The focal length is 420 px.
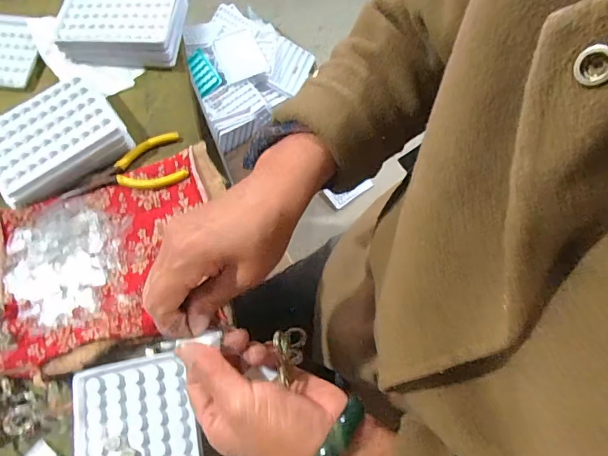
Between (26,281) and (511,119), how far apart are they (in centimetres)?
39.7

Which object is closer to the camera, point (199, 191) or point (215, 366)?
point (215, 366)

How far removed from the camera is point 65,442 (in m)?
0.344

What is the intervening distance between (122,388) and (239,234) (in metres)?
0.179

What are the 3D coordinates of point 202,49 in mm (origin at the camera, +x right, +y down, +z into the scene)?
(-221, -385, 922)

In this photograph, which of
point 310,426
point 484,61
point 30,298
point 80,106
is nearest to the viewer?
point 484,61

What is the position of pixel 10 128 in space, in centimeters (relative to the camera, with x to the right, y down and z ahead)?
(-28.7, -9.8, 41.3)

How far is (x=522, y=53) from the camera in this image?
0.601 feet

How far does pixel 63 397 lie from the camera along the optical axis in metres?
0.359

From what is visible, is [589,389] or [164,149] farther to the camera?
[164,149]

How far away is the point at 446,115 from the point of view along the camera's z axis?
20.5 cm

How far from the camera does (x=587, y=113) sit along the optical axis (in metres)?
0.129

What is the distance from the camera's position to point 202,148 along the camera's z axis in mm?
429

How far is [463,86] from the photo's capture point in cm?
19.7

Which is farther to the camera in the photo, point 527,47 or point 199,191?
point 199,191

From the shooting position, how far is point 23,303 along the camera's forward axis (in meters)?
0.368

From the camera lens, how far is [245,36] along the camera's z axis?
3.118 ft

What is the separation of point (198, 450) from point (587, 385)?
274 millimetres

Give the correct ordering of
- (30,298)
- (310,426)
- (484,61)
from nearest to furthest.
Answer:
1. (484,61)
2. (310,426)
3. (30,298)

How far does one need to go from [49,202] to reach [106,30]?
195 millimetres

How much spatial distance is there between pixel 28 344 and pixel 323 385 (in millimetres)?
256

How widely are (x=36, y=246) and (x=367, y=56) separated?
333mm

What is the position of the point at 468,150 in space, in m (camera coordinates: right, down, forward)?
(0.077, -0.036, 0.201)
